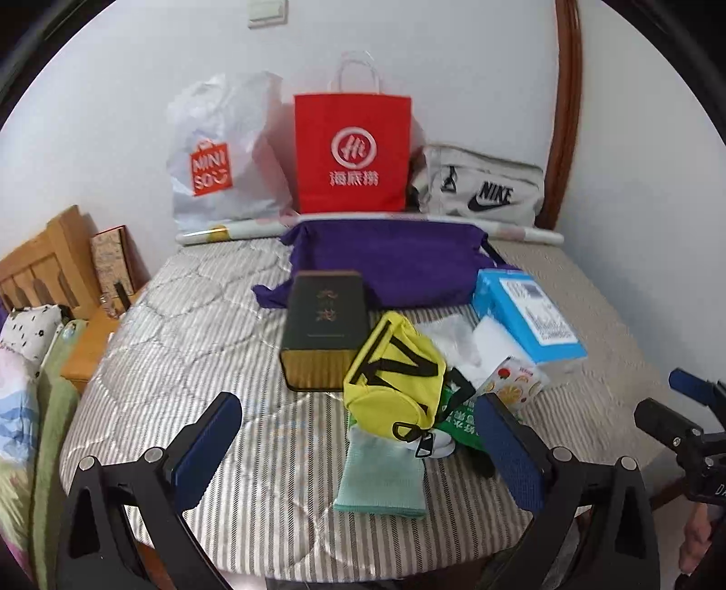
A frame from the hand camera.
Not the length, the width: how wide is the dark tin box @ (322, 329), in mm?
The width across the dark tin box @ (322, 329) works out to 74 mm.

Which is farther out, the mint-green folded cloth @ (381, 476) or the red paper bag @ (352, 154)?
From the camera's viewpoint, the farther of the mint-green folded cloth @ (381, 476) and the red paper bag @ (352, 154) is the red paper bag.

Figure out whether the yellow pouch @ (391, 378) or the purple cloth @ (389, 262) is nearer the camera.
Of the two, the purple cloth @ (389, 262) and the yellow pouch @ (391, 378), the one nearest the camera is the yellow pouch.

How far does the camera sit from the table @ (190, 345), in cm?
The table @ (190, 345) lies at roughly 30.1 cm from the camera.

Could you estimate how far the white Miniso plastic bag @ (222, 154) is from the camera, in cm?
Measured from the camera, the white Miniso plastic bag @ (222, 154) is 39.4 cm away.

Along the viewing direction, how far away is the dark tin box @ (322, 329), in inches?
The estimated depth of the dark tin box @ (322, 329) from the camera is 9.4 in.

